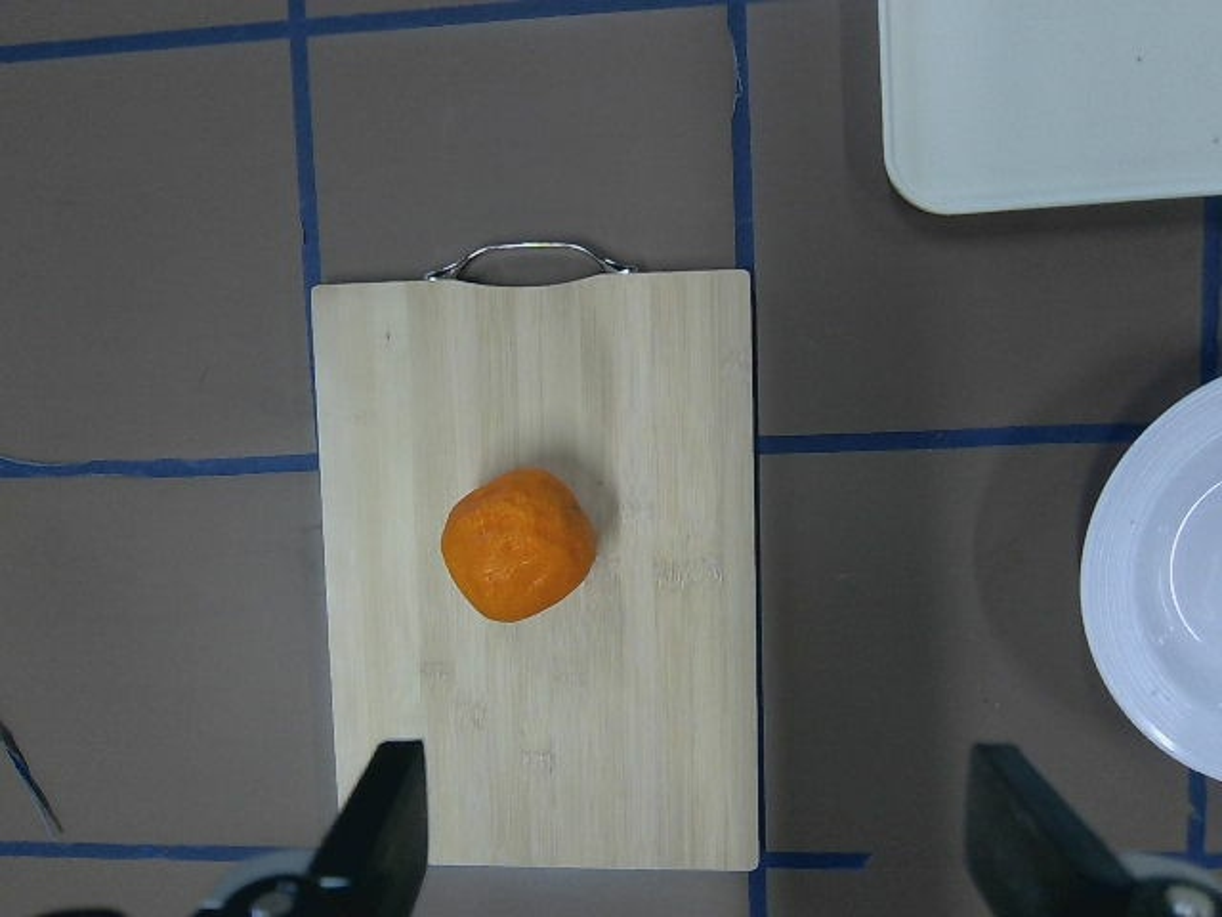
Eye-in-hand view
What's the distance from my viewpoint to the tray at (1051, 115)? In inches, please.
18.0 in.
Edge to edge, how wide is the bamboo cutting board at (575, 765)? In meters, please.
0.242 m.
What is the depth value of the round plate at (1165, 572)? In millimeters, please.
461 mm.
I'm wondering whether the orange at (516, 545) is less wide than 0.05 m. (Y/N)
N.
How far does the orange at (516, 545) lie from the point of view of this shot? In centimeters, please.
42.4 cm.
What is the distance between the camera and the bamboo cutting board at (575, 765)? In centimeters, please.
50.3 cm.
